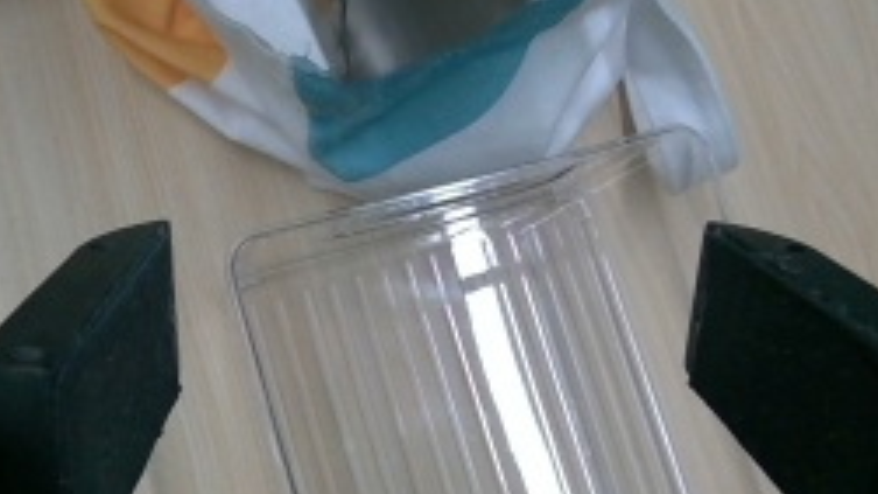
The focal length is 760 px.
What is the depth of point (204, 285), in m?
0.275
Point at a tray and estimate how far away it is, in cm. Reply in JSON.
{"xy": [484, 380], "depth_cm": 28.9}
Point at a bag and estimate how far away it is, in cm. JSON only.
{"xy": [449, 99], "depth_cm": 24.8}
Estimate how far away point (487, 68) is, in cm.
24.7
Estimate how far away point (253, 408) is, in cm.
26.9
